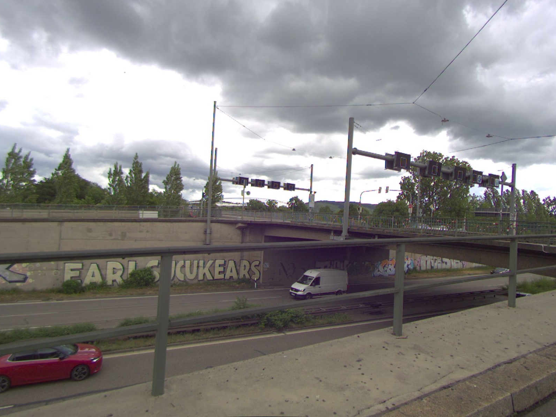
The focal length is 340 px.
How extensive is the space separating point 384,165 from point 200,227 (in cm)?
1861

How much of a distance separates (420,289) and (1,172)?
46558mm

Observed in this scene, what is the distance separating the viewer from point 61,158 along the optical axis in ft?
123

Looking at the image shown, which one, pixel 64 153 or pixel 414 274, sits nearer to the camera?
pixel 64 153

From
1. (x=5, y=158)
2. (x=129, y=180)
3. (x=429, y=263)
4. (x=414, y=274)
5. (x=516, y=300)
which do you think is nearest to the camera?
(x=516, y=300)

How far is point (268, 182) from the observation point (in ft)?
195

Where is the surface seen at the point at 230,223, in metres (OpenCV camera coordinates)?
(-5.11, 1.61, 36.56)

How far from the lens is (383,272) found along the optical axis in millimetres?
49886

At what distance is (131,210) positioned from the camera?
3733 cm

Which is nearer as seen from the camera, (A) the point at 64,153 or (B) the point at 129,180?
(A) the point at 64,153

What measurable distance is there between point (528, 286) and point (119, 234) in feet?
145

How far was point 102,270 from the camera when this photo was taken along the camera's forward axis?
98.3 feet

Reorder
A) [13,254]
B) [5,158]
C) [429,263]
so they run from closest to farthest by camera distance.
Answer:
[13,254] < [5,158] < [429,263]

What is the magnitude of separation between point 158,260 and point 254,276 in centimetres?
967

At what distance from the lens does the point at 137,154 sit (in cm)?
4829

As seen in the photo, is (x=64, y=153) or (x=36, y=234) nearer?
(x=36, y=234)

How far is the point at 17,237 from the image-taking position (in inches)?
1052

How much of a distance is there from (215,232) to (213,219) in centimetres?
134

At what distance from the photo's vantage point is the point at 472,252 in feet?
63.3

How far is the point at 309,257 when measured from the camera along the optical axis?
42.0m

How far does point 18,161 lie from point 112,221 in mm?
15579

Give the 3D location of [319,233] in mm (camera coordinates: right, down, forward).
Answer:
(3625, 2090, 30125)

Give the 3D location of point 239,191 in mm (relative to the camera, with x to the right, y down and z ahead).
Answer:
(-4132, -1749, 36833)
